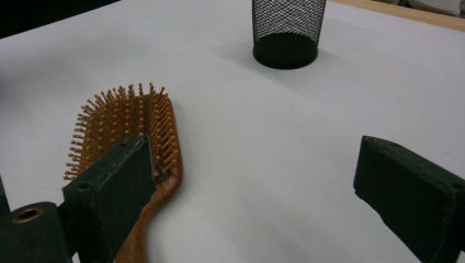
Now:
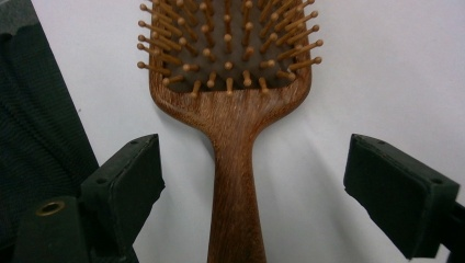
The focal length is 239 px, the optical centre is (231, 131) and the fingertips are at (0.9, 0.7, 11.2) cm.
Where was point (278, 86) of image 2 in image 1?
[158, 182]
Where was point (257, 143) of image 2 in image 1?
[150, 225]
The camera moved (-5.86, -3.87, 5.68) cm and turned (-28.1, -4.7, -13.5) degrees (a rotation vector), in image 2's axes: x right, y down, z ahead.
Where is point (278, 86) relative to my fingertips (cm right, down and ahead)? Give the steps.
Same point in image 1: (158, 182)
Lens distortion: small
Corrected for the turn = (158, 182) rotated by (28.1, 4.7, 13.5) degrees = (181, 47)
Parallax in x = 181 - 278 = -97 px
Pixels from centre = 181 - 231 = -50 px
Depth = (focal length * move right - pixels from centre * move ahead) / parallax = (239 * (-5.86) - (-50) * 5.68) / (-97) = (-1400.54 - (-284)) / (-97) = -1116.54 / (-97) = 11.5 cm
Right of the camera = (x - centre x) * depth / focal length = (278 - 231) * 11.5 / 239 = 2.3 cm
Down from the camera = (y - centre y) * depth / focal length = (86 - 131) * 11.5 / 239 = -2.2 cm
From the fingertips = (right, down, depth) - fingertips = (2.3, -2.2, 11.5) - (0.9, 0.7, 11.2) = (1.4, -2.9, 0.3) cm
Would closing now pinch that exact spot? no
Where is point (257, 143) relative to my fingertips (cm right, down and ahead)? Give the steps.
Same point in image 1: (150, 225)
Lens distortion: small
Corrected for the turn = (150, 225) rotated by (28.1, 4.7, 13.5) degrees = (170, 86)
Parallax in x = 170 - 257 = -87 px
Pixels from centre = 170 - 231 = -61 px
Depth = (focal length * move right - pixels from centre * move ahead) / parallax = (239 * (-5.86) - (-61) * 5.68) / (-87) = (-1400.54 - (-346.48)) / (-87) = -1054.06 / (-87) = 12.1 cm
Right of the camera = (x - centre x) * depth / focal length = (257 - 231) * 12.1 / 239 = 1.3 cm
Down from the camera = (y - centre y) * depth / focal length = (143 - 131) * 12.1 / 239 = 0.6 cm
From the fingertips = (right, down, depth) - fingertips = (1.3, 0.6, 12.1) - (0.9, 0.7, 11.2) = (0.4, -0.1, 0.9) cm
Would closing now pinch that exact spot? maybe
